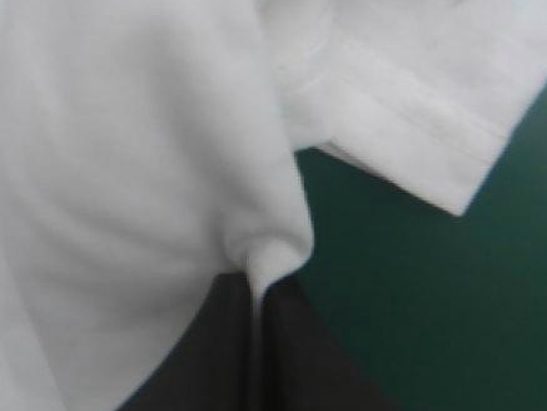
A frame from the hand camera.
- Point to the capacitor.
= not in this picture
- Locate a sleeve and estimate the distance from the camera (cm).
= column 413, row 73, 13.3 cm
